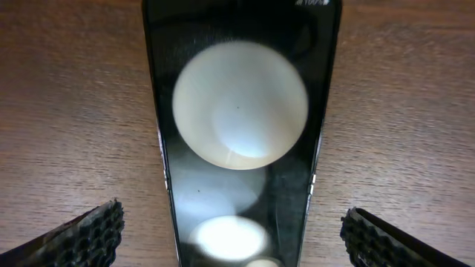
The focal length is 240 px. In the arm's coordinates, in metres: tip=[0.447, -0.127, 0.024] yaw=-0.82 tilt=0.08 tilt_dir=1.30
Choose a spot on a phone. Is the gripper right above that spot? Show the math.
Phone: pixel (225, 199)
Where the gripper would land: (238, 184)
Offset right in the picture ≈ -0.007 m
Offset up in the picture ≈ -0.010 m
Picture right, in the arm's axes = (cos(yaw), sin(yaw)) = (cos(-0.82), sin(-0.82)) = (0.682, -0.731)
Picture up, in the arm's axes = (-sin(yaw), cos(yaw)) = (0.731, 0.682)
Move = offset right × picture right + offset up × picture up = -0.007 × (0.682, -0.731) + (-0.010) × (0.731, 0.682) = (-0.012, -0.002) m
New position = tip + move = (0.447, -0.127) + (-0.012, -0.002) = (0.435, -0.129) m
Length of the move = √((-0.012)² + (-0.002)²) = 0.012 m
Lined up (within 0.02 m)? 0.012 < 0.02, so yes
